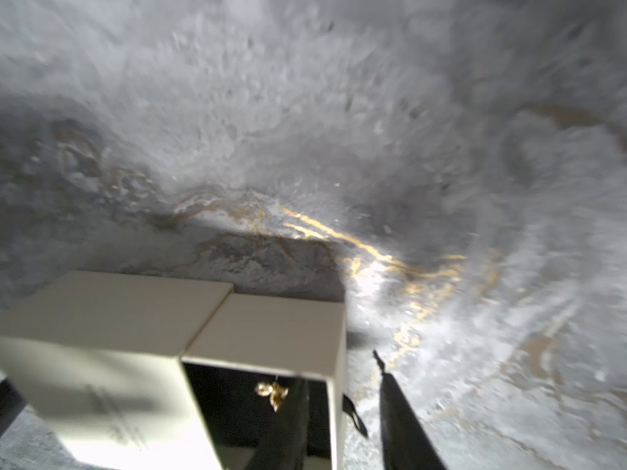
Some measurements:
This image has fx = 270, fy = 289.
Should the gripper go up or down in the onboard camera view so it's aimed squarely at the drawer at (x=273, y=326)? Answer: Up.
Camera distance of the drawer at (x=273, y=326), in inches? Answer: 3.8 inches.
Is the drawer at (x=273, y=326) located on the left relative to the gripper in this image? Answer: Yes.
